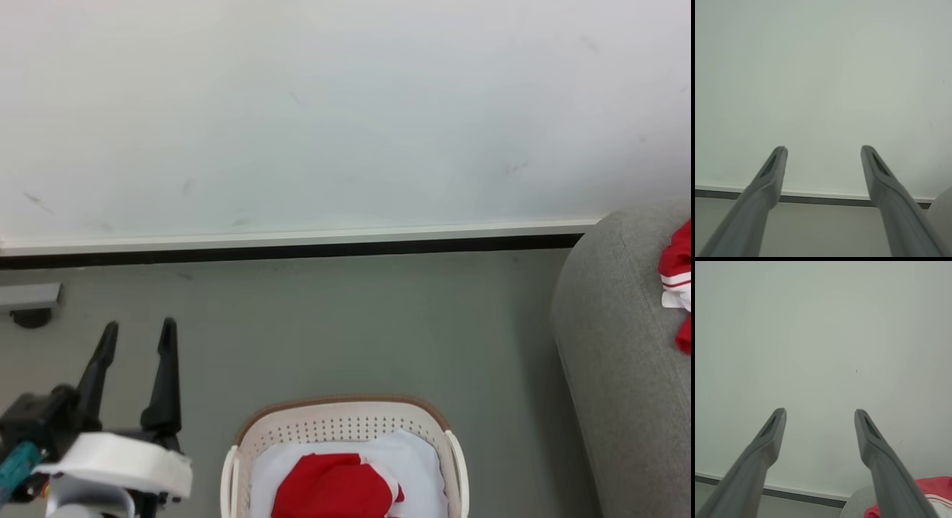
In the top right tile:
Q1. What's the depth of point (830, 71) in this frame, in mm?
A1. 597 mm.

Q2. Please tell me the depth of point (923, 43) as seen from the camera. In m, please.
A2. 0.594 m.

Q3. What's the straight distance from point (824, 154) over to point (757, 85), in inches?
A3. 13.6 in.

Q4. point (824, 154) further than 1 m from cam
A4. No.

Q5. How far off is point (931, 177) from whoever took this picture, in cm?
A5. 82.2 cm.

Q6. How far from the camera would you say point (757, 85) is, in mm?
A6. 589 mm.

